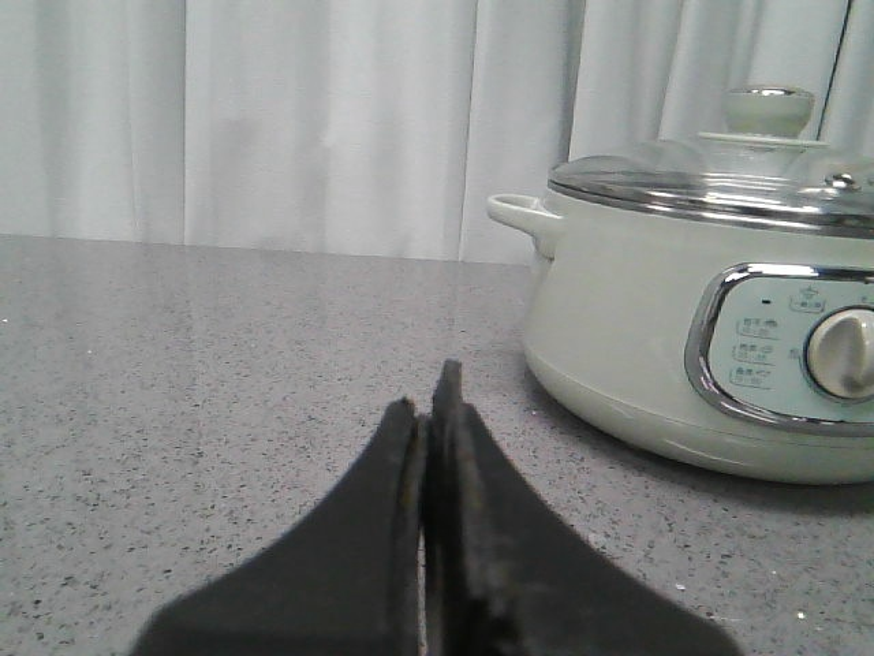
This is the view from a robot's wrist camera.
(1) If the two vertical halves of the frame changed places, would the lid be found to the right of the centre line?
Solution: No.
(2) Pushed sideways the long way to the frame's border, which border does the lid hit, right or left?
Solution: Left.
